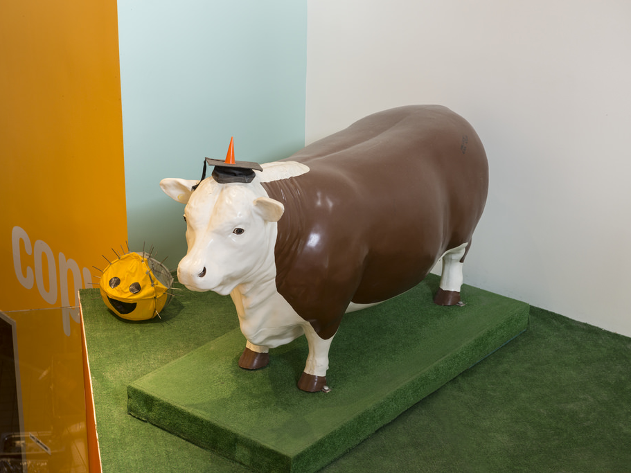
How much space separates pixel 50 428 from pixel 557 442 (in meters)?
1.86

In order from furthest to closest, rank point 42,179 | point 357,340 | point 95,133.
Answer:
1. point 42,179
2. point 95,133
3. point 357,340

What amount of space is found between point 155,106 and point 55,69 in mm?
691

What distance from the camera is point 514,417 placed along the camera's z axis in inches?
81.9

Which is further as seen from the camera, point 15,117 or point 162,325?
point 15,117

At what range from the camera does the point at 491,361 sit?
2424mm

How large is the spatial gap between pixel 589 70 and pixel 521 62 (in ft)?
0.93

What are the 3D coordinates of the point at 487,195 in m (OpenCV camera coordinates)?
(0.81, -0.19, 2.86)

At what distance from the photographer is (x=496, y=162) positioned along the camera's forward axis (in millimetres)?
2825

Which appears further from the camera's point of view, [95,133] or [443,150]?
[95,133]

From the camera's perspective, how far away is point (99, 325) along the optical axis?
253 cm

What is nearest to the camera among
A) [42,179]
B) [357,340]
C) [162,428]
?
[162,428]

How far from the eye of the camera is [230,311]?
2.65m

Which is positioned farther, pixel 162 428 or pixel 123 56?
pixel 123 56

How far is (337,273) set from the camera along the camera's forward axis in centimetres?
173

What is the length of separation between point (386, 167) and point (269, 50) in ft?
4.98

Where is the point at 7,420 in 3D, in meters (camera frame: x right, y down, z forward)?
(-1.34, 0.80, 2.60)

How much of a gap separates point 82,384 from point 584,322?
2.15 m

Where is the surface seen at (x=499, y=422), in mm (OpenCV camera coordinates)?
(616, 626, 2049)

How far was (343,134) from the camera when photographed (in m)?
2.32

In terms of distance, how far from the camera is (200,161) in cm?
303

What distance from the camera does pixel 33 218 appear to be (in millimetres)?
3694

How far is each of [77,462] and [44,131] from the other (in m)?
1.95
